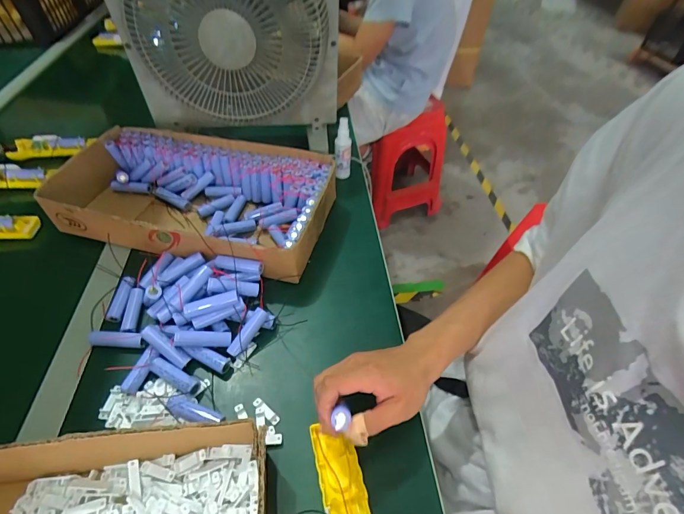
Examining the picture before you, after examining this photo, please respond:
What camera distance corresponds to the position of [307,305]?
511mm

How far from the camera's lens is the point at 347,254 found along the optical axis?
1.907ft

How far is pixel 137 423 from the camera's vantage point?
0.390 metres

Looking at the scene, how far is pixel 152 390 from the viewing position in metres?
0.420

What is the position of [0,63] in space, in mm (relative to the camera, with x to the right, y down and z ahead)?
(-1154, -655, 1223)

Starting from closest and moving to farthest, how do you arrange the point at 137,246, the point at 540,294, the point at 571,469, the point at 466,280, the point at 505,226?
the point at 571,469 → the point at 540,294 → the point at 137,246 → the point at 466,280 → the point at 505,226

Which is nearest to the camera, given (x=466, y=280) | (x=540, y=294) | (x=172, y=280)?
(x=540, y=294)

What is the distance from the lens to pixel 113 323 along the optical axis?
0.474 m

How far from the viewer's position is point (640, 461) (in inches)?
9.45

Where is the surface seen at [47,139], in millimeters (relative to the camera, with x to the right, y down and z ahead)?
(-592, -237, 727)

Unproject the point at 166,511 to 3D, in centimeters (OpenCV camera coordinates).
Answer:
(-16.1, 23.3, 33.1)

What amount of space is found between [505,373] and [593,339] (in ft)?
0.404

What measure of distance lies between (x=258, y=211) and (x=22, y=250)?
1.277ft

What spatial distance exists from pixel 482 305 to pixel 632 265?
0.633 ft

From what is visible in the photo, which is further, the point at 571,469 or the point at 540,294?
the point at 540,294

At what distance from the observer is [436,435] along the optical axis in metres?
0.508

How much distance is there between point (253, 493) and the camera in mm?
337

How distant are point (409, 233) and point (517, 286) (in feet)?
4.174

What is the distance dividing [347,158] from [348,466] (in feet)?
1.683

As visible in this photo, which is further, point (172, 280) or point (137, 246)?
point (137, 246)

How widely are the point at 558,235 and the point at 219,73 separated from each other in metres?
0.607

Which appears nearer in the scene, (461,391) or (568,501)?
(568,501)

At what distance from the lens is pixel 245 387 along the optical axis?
429mm
